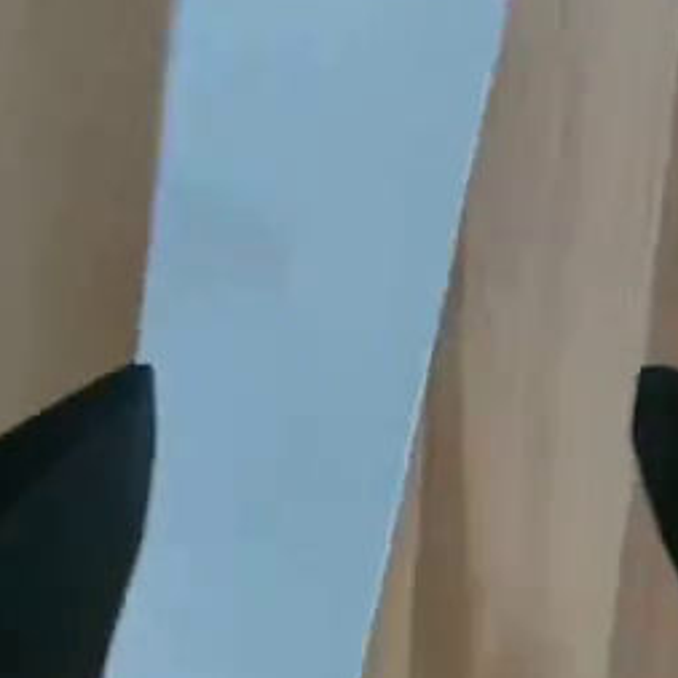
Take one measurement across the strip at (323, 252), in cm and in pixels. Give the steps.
True size: about 5.9 cm
Edge pixels: (155, 235), (445, 266)
Size in the image = sqrt((445 - 155)^2 + (266 - 235)^2) = 292 px
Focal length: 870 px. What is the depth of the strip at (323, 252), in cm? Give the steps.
Distance from the camera = focal length * true size / size in the image = 870 * 5.9 / 292 = 17.6 cm
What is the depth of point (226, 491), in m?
0.185
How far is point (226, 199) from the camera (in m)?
0.174
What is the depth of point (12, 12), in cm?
17.1
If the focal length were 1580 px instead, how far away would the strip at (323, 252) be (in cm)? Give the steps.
Distance from the camera = focal length * true size / size in the image = 1580 * 5.9 / 292 = 31.9 cm
